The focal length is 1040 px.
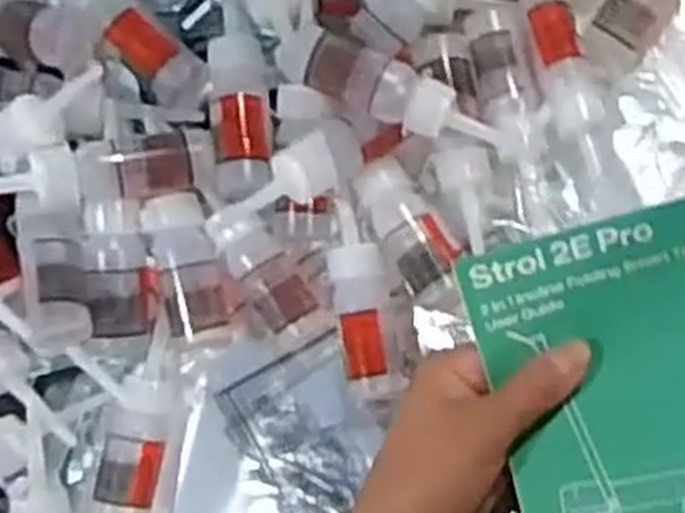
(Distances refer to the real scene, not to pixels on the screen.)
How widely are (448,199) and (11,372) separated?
206 mm

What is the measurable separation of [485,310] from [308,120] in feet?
0.409

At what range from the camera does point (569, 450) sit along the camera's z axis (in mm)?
416

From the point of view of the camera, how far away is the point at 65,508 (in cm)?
49.4

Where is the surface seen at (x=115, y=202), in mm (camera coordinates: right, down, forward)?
(-95, -23, 488)

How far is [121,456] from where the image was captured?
489 millimetres

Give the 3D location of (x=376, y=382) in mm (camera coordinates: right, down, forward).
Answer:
(17, 57, 471)

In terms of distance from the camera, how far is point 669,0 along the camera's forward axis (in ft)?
1.505

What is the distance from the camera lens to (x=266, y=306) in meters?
0.485

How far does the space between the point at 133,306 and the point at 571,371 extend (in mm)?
203

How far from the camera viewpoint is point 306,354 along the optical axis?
506 millimetres

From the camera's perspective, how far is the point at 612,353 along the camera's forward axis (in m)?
0.419

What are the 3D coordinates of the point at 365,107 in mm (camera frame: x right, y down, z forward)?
(12, -63, 451)

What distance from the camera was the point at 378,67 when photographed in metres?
0.447

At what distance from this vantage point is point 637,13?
0.458 m
